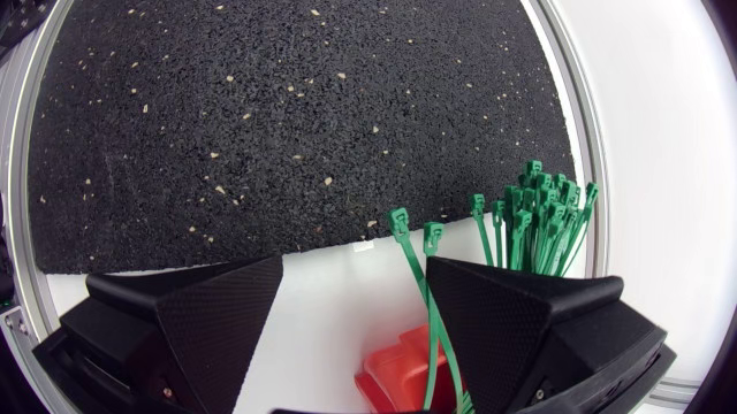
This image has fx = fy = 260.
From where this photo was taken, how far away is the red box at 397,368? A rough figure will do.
0.11 m
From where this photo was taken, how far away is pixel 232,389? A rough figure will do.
0.06 m
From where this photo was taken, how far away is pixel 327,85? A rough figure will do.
0.16 m
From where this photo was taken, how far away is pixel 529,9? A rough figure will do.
0.30 m
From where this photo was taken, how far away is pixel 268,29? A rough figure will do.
0.15 m
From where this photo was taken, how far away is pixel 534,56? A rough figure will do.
0.25 m
